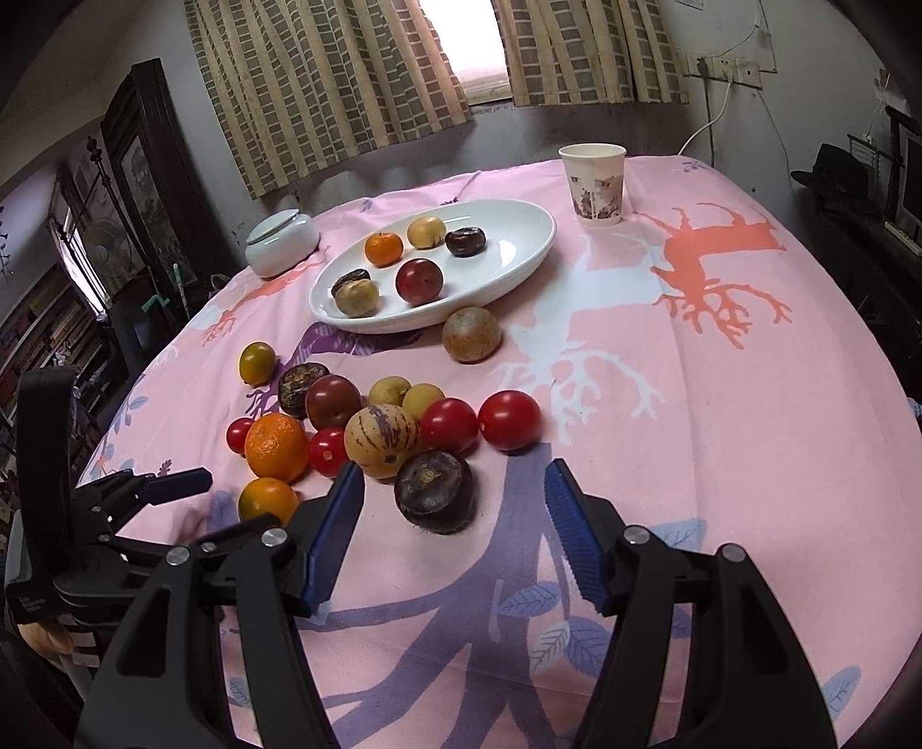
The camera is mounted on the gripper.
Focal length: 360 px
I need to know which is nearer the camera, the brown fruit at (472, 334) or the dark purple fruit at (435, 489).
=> dark purple fruit
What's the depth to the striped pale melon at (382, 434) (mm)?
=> 172
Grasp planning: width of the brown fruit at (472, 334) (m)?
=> 0.040
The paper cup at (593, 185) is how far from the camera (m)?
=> 0.300
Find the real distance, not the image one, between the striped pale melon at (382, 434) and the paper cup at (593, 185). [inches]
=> 12.1
